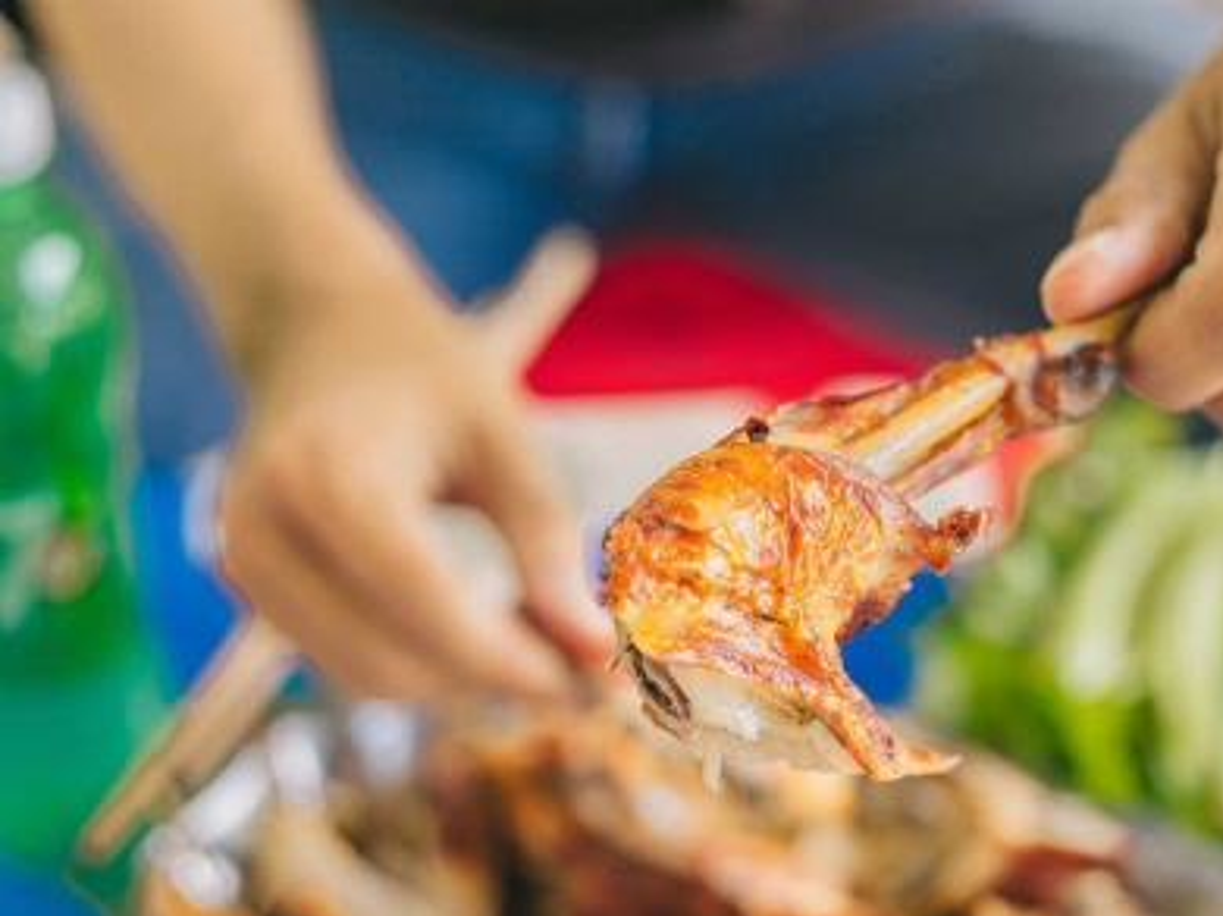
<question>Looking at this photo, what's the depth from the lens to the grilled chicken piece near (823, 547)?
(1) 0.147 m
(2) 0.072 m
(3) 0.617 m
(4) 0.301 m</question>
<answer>(3) 0.617 m</answer>
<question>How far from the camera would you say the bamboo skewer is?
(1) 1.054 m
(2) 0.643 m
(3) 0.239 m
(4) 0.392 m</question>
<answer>(1) 1.054 m</answer>
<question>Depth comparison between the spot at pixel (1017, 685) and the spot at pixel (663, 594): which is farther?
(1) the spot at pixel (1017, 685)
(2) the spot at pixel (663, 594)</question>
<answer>(1) the spot at pixel (1017, 685)</answer>
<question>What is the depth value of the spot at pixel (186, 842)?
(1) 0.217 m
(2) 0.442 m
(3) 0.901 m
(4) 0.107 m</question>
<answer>(3) 0.901 m</answer>
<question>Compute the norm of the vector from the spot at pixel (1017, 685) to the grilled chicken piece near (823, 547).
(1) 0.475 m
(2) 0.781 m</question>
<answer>(1) 0.475 m</answer>
